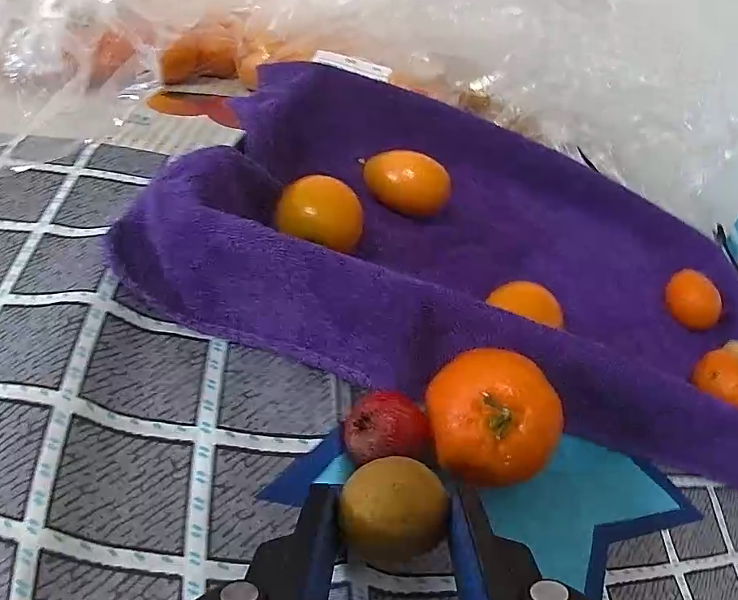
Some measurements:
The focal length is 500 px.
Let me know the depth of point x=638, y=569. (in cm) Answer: 13.7 cm
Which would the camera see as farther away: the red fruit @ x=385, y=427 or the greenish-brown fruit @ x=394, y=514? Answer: The red fruit
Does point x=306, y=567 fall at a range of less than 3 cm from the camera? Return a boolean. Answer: False
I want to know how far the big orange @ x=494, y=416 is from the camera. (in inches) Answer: 5.0 in
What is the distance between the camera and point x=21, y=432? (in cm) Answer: 10.8 cm
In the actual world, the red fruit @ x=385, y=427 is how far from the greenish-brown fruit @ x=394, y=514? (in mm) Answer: 33 mm
